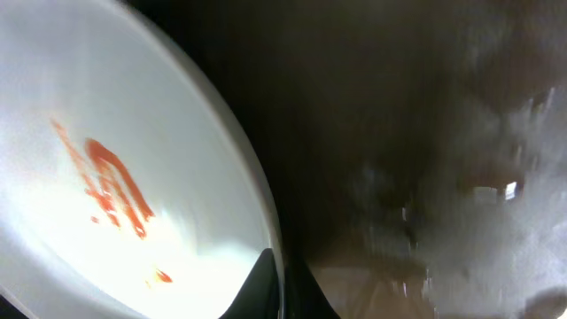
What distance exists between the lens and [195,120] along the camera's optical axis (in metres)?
0.097

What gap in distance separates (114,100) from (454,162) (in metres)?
0.114

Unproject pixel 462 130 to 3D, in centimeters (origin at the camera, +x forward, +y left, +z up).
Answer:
(6.3, -4.0, 0.6)

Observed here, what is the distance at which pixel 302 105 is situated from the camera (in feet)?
0.260

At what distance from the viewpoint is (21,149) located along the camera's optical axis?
143mm

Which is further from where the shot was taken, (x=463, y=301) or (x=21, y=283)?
(x=21, y=283)

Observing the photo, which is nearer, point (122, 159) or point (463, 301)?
point (463, 301)

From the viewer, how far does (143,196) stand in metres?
0.124

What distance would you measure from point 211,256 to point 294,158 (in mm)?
62

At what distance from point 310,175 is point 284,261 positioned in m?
0.027

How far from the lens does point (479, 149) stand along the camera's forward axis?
0.206ft

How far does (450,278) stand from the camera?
7.6 centimetres

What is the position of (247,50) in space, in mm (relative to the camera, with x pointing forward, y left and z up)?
(81, 9, 31)

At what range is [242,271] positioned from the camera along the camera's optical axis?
0.372 feet

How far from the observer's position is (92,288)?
0.171 meters

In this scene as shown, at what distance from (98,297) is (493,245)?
0.654ft

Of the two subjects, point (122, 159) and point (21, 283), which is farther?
point (21, 283)

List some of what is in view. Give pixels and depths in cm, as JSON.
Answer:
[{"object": "plate", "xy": [133, 133], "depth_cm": 11.2}]
